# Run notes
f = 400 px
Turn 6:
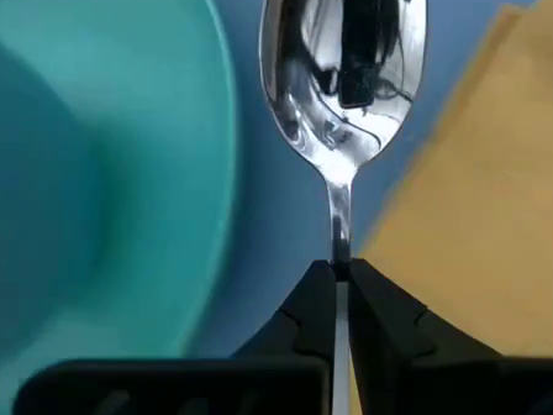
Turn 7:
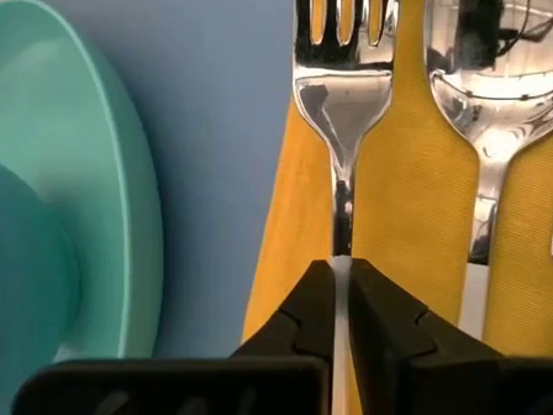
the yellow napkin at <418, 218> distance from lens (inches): 4
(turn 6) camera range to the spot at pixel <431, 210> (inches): 5
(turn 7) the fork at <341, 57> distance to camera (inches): 4
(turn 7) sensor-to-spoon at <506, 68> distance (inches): 4
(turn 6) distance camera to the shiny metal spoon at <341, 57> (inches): 4
